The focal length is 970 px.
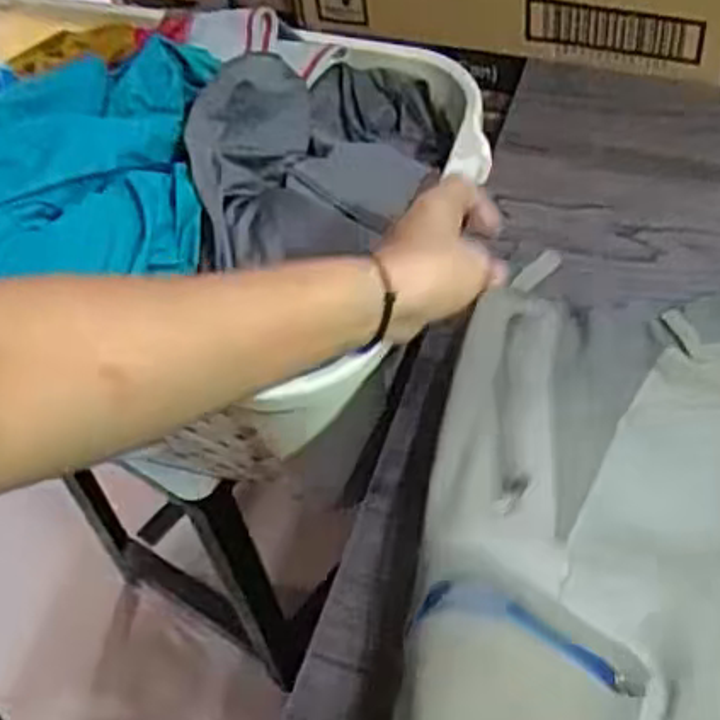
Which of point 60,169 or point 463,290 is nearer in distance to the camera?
point 463,290

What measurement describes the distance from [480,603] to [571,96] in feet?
1.812

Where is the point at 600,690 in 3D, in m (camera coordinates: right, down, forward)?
(0.112, 0.153, 0.440)

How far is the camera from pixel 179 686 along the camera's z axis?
1335mm

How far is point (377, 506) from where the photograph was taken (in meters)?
0.589

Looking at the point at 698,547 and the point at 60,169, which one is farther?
the point at 60,169

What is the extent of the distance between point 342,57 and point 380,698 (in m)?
0.553

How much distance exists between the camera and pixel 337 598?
1.842 ft

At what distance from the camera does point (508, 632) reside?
422mm

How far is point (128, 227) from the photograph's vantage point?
720 millimetres

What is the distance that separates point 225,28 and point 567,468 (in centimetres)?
52.3

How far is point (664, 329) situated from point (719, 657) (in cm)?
20.1

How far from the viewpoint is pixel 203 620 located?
1.354 meters

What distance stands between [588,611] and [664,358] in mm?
180

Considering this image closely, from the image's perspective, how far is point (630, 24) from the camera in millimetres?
799

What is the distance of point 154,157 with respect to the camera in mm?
763

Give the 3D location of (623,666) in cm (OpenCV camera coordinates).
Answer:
(13.0, 15.0, 46.4)

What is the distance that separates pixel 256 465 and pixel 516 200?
30.6cm

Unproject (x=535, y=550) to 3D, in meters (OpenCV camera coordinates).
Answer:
(0.087, 0.093, 0.468)

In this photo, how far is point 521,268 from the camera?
0.584 meters
